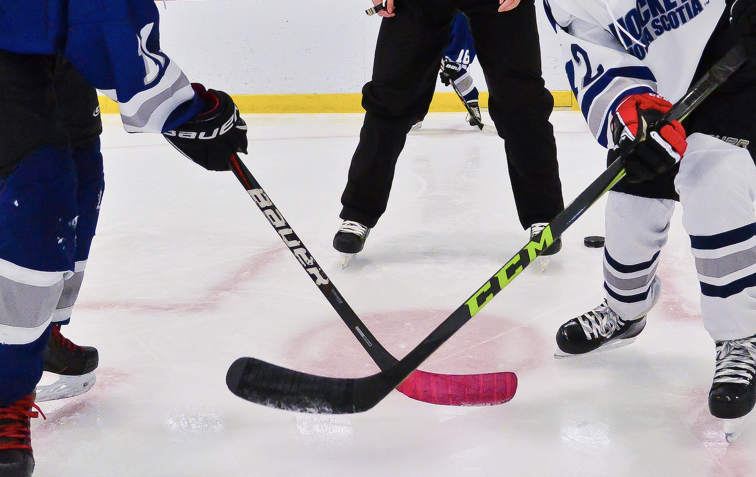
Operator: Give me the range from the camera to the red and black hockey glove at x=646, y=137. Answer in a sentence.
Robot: In this image, the depth of the red and black hockey glove at x=646, y=137 is roughly 200 centimeters.
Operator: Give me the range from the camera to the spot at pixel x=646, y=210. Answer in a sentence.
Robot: In this image, the depth of the spot at pixel x=646, y=210 is roughly 226 centimeters.
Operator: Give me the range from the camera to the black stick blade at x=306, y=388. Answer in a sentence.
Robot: In this image, the depth of the black stick blade at x=306, y=388 is roughly 209 centimeters.
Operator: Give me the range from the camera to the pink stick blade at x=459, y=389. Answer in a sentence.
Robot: In this image, the depth of the pink stick blade at x=459, y=389 is roughly 215 centimeters.
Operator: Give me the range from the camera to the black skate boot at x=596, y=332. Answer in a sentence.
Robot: In this image, the depth of the black skate boot at x=596, y=332 is roughly 238 centimeters.
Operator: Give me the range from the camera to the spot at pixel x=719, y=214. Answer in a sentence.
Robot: In this image, the depth of the spot at pixel x=719, y=214 is roughly 203 centimeters.
